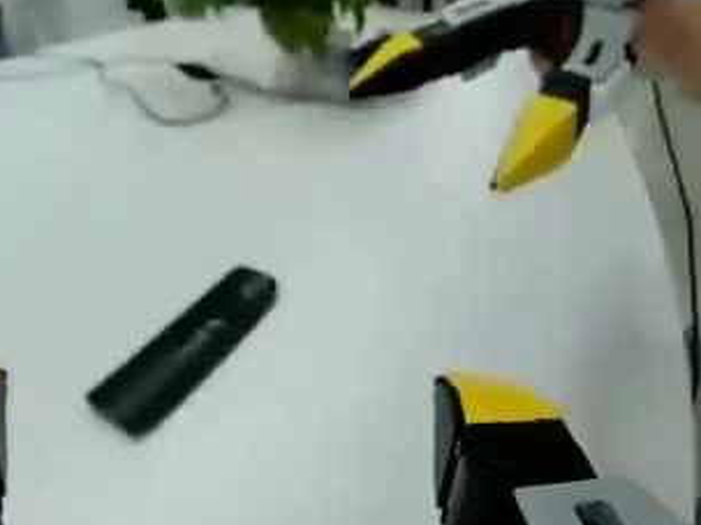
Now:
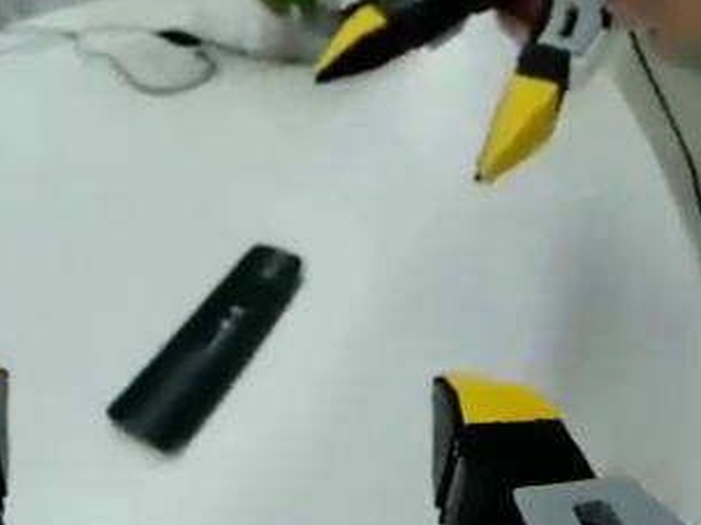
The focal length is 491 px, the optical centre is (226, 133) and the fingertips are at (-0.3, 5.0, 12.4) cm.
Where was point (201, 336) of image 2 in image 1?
[177, 341]
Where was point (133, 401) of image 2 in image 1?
[110, 391]
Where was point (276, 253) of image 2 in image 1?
[257, 275]
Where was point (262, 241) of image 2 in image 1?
[244, 264]
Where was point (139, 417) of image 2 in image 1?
[116, 406]
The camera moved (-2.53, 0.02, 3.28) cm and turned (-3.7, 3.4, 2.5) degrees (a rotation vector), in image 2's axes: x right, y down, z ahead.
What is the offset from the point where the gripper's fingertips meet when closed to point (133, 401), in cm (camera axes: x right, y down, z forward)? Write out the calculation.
Match in image 1: (110, 391)
Lens distortion: too large to triangulate
Depth ≈ 20.4 cm
Right of the camera ≈ -4.4 cm
Down from the camera ≈ 12.6 cm
From the fingertips = (right, down, depth) - fingertips = (-4.4, 12.6, 20.4) - (-0.3, 5.0, 12.4) = (-4.1, 7.6, 8.0) cm
Between the fingers? no
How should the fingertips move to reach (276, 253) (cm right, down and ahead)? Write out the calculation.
Match in image 1: (257, 275)
Lens distortion: small
With the camera's turn undone = (257, 275) rotated by (3.7, -3.4, -2.5) degrees = (233, 240)
Disparity in x = 233 - 276 = -43 px
Pixels from centre = 233 - 226 = 7 px
Depth = (focal length * move right - pixels from centre * move ahead) / disparity = (491 * (-2.53) - 7 * 3.28) / (-43) = (-1242.23 - 22.96) / (-43) = -1265.19 / (-43) = 29.4 cm
Right of the camera = (x - centre x) * depth / focal length = (276 - 226) * 29.4 / 491 = 3.0 cm
Down from the camera = (y - centre y) * depth / focal length = (253 - 133) * 29.4 / 491 = 7.2 cm
From the fingertips = (right, down, depth) - fingertips = (3.0, 7.2, 29.4) - (-0.3, 5.0, 12.4) = (3.3, 2.2, 17.0) cm
Between the fingers? no
